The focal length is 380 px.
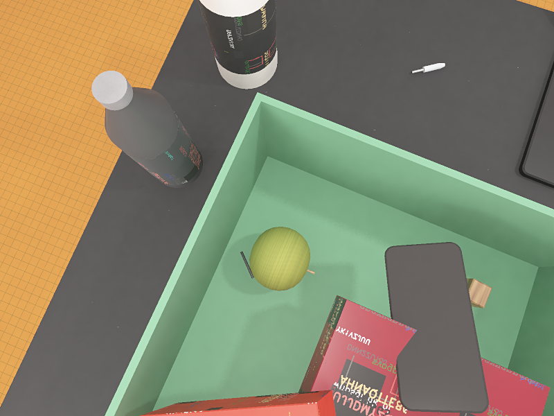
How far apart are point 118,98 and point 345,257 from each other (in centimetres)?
32.9

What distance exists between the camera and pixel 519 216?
37.5 cm

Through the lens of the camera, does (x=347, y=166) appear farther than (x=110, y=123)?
Yes

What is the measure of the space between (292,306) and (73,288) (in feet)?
0.950

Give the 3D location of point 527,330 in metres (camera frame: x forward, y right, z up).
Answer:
(0.472, 0.308, -0.150)

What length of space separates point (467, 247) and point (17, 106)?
144.0cm

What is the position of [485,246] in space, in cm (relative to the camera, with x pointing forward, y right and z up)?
(50.7, 27.6, -5.1)

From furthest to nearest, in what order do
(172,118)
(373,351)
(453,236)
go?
(453,236), (172,118), (373,351)

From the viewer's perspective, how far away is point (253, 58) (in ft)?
1.587

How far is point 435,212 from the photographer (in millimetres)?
466

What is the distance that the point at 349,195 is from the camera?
522 mm

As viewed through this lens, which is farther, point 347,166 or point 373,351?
point 347,166

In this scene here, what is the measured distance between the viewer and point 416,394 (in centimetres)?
33.7

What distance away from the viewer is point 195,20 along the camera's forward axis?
0.577 m

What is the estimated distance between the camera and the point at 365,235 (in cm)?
51.1

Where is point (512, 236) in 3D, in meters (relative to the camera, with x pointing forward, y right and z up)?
(0.435, 0.267, -0.033)

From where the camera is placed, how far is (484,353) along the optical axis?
0.482 metres

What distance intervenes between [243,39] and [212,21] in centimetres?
3.9

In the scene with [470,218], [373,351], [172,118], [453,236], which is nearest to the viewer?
[373,351]

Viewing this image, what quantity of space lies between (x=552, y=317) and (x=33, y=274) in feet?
4.326

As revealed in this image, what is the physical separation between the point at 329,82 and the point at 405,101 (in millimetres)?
111

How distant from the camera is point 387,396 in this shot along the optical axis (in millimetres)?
347

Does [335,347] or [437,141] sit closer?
[335,347]
